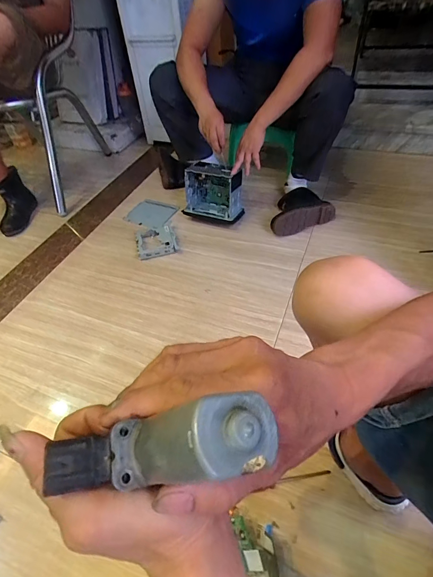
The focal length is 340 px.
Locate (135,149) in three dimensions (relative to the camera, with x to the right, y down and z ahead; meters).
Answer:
(-0.368, -0.634, 1.530)

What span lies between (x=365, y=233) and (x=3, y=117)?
1.586 meters

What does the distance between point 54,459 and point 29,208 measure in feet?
4.492

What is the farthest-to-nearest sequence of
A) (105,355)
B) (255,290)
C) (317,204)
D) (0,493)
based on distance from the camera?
(317,204)
(255,290)
(105,355)
(0,493)

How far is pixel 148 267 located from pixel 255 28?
0.695 meters

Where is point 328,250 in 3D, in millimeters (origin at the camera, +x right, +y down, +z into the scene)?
(353, -120, 1063)

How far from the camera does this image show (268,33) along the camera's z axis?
2.622ft

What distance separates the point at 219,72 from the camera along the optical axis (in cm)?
111.0

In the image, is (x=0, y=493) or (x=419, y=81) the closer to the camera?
(x=0, y=493)

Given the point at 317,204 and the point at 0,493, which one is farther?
the point at 317,204

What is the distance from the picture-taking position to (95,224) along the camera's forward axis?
127.9 centimetres

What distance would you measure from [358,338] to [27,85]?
1.257m

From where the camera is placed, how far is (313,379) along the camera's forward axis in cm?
21.6

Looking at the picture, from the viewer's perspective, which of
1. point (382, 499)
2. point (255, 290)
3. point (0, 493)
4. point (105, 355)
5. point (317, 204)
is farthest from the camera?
point (317, 204)

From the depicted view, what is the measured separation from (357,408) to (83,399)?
73.0cm

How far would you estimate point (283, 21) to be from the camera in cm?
69.6

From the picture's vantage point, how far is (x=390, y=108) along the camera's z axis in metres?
1.291

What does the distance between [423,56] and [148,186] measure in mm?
1117

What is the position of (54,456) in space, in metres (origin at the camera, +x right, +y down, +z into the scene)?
(-0.075, 0.078, 0.156)

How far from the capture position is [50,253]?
3.788 ft

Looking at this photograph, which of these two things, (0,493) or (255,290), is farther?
(255,290)

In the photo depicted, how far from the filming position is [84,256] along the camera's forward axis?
1136 millimetres

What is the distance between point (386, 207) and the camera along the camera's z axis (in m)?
1.157
